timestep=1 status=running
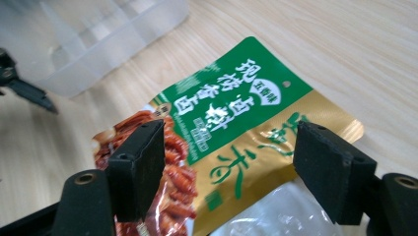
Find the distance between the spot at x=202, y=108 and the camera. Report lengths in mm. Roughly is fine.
222 mm
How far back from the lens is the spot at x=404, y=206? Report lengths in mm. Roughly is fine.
53 mm
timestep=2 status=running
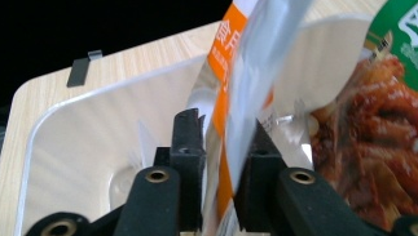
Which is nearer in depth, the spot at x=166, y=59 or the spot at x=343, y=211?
The spot at x=343, y=211
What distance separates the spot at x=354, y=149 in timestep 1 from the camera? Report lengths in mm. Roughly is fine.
73 mm
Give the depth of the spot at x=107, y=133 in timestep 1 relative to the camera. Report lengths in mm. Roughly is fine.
255 mm
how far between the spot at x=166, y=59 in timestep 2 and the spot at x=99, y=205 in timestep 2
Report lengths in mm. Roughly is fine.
175 mm
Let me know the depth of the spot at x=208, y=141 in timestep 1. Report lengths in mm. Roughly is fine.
200 mm
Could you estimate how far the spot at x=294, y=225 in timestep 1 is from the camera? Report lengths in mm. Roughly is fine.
139 mm
